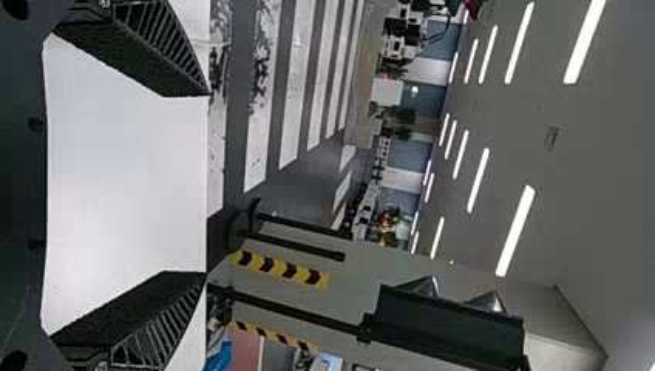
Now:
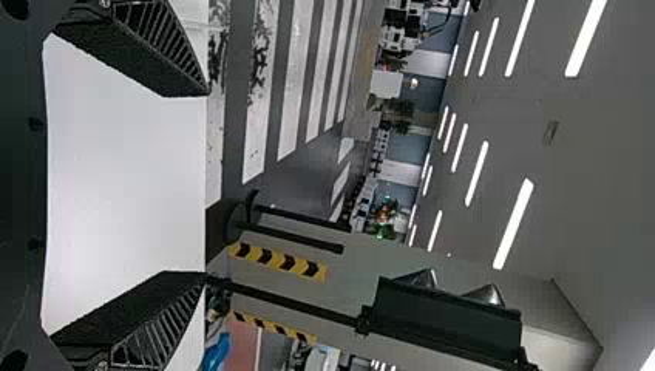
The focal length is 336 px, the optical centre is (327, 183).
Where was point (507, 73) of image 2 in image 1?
[507, 80]
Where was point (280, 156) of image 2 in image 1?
[282, 165]
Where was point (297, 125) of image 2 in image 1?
[298, 133]
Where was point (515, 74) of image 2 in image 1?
[514, 81]
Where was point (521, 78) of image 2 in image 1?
[521, 84]
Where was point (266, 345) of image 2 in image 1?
[268, 355]
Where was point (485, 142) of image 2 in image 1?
[486, 149]
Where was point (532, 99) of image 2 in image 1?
[532, 106]
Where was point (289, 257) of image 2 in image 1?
[291, 265]
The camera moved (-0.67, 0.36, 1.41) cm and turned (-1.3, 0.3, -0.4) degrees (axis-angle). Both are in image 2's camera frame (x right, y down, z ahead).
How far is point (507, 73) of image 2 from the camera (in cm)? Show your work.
In image 1: (507, 80)
Lens distortion: small
Corrected for the turn = (507, 80) rotated by (1.3, -0.3, 0.4) degrees = (507, 73)
Shift in x = 507 - 507 = 0 px, too small to triangulate
Depth by eye ~ 573.3 cm
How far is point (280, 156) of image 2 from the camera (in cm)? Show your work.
In image 1: (282, 165)
Lens distortion: small
Corrected for the turn = (282, 165) rotated by (1.3, -0.3, 0.4) degrees = (280, 157)
Shift in y = 157 - 156 = 1 px, too small to triangulate
Depth by eye ~ 337.9 cm
